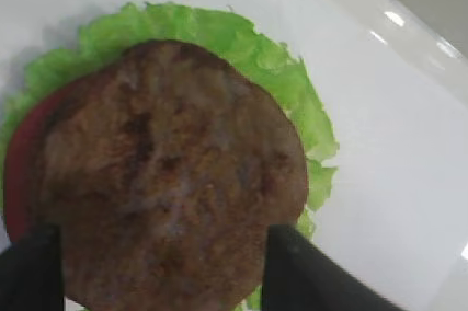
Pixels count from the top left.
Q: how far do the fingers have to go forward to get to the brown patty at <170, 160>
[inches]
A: 2.0
